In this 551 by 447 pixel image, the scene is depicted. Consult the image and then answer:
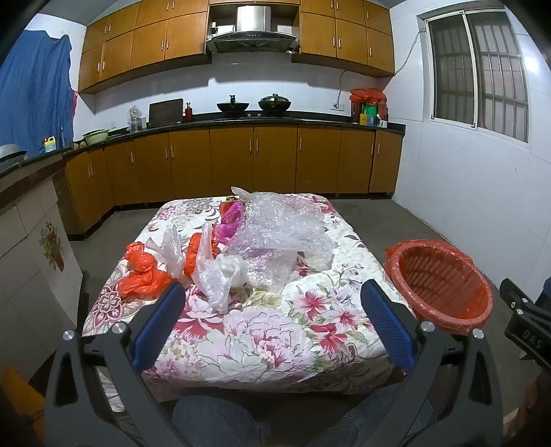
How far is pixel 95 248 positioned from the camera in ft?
3.926

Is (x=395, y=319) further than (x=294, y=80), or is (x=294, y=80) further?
(x=294, y=80)

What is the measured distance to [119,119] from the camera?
1787 millimetres

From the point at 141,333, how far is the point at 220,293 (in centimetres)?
23.1

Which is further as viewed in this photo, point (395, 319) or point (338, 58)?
point (338, 58)

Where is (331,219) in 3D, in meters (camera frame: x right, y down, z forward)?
(0.152, -0.013, 0.553)

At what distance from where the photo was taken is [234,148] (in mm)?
1687

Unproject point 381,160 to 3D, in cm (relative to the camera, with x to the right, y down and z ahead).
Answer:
(108.4, -65.7, 188.3)

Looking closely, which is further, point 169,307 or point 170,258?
point 170,258

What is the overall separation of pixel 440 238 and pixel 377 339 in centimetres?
170.1

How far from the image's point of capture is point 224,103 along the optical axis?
166.7 centimetres

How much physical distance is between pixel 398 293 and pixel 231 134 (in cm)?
168.6

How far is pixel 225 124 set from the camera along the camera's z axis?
1.584 metres

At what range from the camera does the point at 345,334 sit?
0.817 ft

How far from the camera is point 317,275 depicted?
1.186ft

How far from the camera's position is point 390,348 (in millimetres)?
72

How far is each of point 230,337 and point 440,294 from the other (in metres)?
0.548

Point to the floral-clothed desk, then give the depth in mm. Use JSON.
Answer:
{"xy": [276, 337], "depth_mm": 251}
